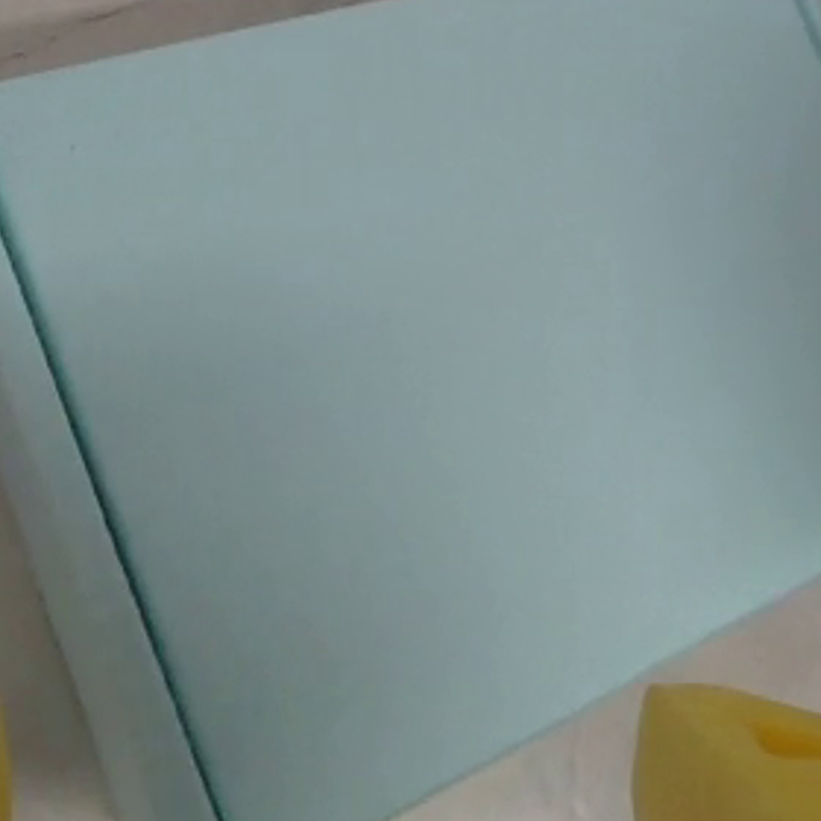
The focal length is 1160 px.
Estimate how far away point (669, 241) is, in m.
0.17
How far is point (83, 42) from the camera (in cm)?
19.3
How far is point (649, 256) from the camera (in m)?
0.17
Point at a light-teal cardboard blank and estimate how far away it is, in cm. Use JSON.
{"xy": [499, 324], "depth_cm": 15.9}
